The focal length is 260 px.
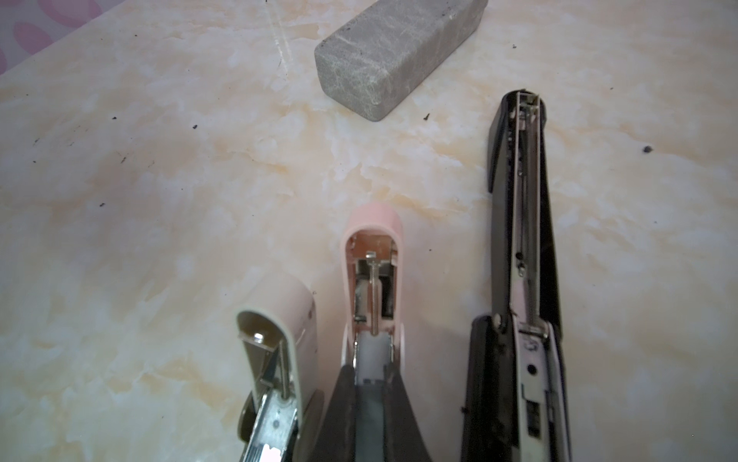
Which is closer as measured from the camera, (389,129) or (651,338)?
(651,338)

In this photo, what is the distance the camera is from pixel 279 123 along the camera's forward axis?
211mm

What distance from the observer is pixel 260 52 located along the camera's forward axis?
0.258 meters

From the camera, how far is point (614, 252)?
5.76 inches

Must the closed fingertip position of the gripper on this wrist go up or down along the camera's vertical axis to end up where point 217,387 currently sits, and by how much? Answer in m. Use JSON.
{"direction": "down", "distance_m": 0.023}

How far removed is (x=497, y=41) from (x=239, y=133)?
24.4cm

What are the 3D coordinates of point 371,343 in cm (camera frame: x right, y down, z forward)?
(0.2, 4.5, 11.2)

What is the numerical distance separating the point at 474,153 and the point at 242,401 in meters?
0.198

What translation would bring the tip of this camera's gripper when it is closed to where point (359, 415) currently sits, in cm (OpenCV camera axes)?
(-0.2, 1.9, 0.9)

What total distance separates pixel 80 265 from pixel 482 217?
0.259 meters

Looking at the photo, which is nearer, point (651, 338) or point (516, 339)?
point (516, 339)

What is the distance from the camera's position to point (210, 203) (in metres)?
0.181

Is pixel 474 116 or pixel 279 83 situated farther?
pixel 279 83

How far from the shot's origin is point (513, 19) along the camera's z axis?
0.826 ft

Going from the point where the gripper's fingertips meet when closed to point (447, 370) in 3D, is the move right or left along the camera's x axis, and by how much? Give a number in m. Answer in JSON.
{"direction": "right", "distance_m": 0.041}

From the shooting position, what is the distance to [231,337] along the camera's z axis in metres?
0.141

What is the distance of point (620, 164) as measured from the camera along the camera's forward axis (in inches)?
6.75

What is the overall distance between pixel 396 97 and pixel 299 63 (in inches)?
4.39

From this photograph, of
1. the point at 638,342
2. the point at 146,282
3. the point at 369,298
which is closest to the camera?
the point at 369,298

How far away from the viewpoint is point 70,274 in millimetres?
164

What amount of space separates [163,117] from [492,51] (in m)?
0.297

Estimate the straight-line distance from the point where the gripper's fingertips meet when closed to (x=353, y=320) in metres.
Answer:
0.022

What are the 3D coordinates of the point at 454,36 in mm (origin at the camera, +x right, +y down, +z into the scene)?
(74, -154, 218)

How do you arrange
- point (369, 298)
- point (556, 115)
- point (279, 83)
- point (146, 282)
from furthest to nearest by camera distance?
point (279, 83)
point (556, 115)
point (146, 282)
point (369, 298)

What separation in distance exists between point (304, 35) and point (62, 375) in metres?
0.306

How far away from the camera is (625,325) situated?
0.130 meters

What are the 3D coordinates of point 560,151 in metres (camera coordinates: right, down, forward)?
(0.135, -0.052, 0.179)
